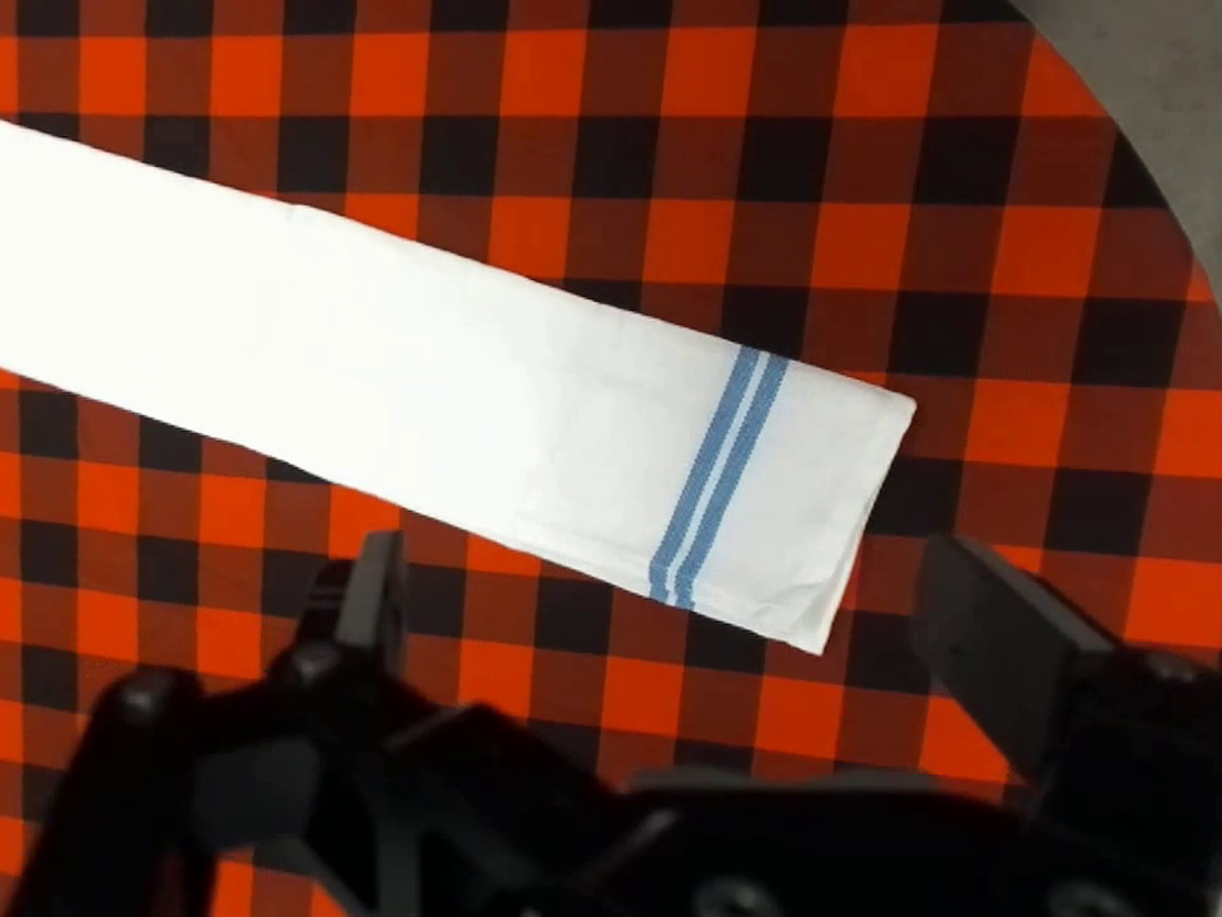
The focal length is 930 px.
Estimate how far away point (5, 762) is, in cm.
61.2
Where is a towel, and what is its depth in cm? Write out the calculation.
Location: (629, 447)
Opposite edges: (275, 457), (353, 222)
Size in the image = √((353 − 275)² + (457 − 222)²) = 248 px
True size ≈ 13.8 cm
Distance = focal length × true size / size in the image = 930 × 13.8 / 248 = 51.8 cm
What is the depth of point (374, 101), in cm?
49.4
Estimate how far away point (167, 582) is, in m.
0.56
